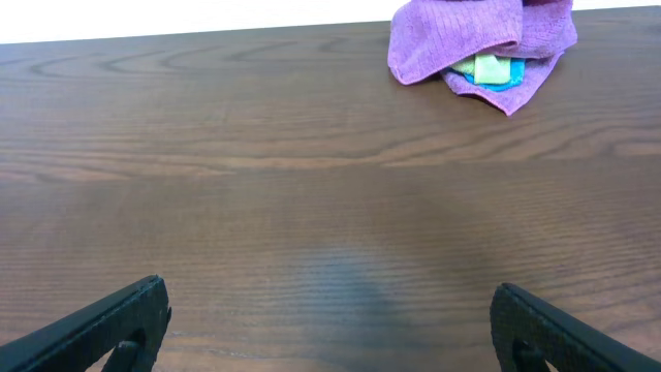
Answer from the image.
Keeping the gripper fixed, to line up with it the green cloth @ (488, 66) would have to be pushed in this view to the left.
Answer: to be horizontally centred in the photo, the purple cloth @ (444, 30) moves left.
